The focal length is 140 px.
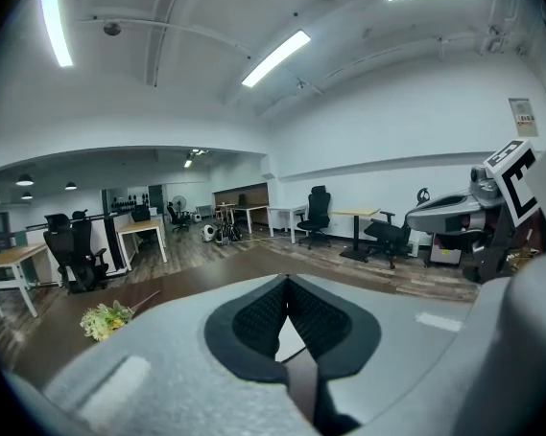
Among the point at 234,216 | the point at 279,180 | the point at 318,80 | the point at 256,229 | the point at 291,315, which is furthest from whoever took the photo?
the point at 234,216

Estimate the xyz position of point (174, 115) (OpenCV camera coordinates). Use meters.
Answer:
(-1.876, -1.843, 2.018)

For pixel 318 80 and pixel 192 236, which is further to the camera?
pixel 192 236

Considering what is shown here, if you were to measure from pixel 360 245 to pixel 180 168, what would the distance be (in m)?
6.247

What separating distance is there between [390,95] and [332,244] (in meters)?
2.780

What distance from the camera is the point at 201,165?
17.900ft

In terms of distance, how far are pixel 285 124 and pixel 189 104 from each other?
2.146 metres

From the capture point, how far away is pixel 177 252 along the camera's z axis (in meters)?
2.898

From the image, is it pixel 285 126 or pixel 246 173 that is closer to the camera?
pixel 285 126

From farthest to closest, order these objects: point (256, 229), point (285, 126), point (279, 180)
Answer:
1. point (256, 229)
2. point (279, 180)
3. point (285, 126)

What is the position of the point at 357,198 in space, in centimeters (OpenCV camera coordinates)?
(148.7, -32.0, 229.1)

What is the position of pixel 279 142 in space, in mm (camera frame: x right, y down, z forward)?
(149, -1862, 3258)

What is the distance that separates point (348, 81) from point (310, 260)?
10.505ft

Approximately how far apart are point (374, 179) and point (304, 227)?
1.478 metres

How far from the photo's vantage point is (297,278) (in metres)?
0.102

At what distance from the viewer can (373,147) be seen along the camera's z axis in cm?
179.3

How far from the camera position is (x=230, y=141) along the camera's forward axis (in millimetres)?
2811

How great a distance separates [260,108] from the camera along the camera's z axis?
9.887ft

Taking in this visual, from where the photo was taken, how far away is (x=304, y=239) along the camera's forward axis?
3052mm

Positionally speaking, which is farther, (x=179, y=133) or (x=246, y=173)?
(x=246, y=173)

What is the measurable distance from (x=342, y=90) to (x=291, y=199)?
8.505ft

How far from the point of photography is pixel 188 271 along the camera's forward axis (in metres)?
0.669

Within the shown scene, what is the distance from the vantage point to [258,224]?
474.4 centimetres
